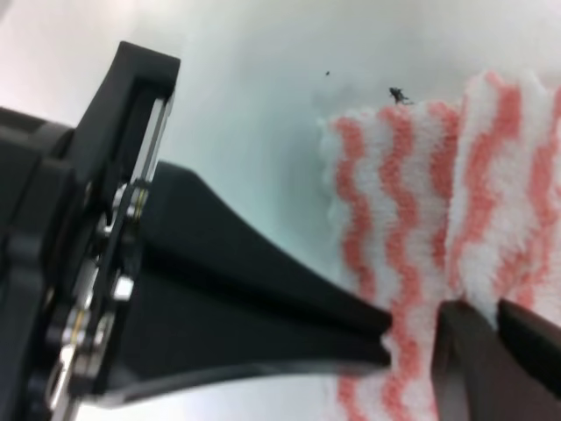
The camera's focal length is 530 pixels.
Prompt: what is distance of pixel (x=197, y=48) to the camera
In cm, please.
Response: 17.1 cm.

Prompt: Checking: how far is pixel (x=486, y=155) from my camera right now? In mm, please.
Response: 118 mm.

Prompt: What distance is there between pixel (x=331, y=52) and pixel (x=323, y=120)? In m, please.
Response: 0.020 m.

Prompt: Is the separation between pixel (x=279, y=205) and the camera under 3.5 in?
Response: No.

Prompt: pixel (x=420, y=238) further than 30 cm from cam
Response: No.

